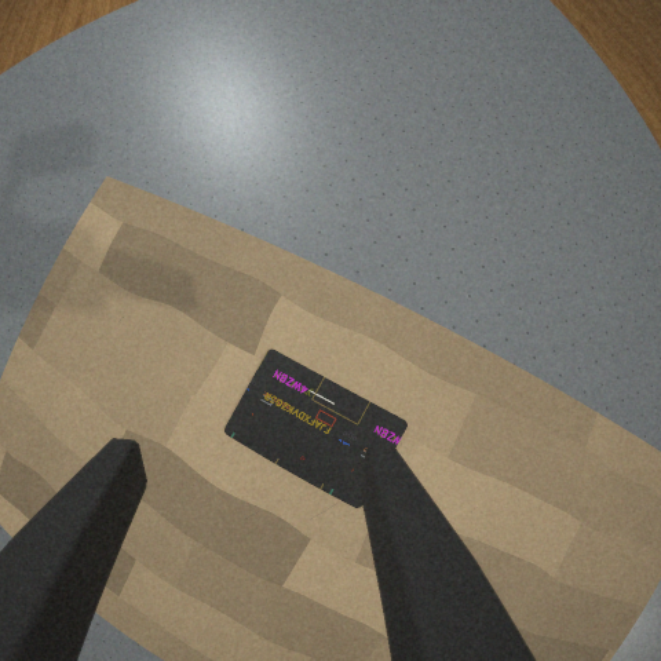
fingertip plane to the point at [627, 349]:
9.1 cm
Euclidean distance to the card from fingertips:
10.7 cm
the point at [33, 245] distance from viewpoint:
26.1 cm
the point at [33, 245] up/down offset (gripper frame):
up 4.5 cm
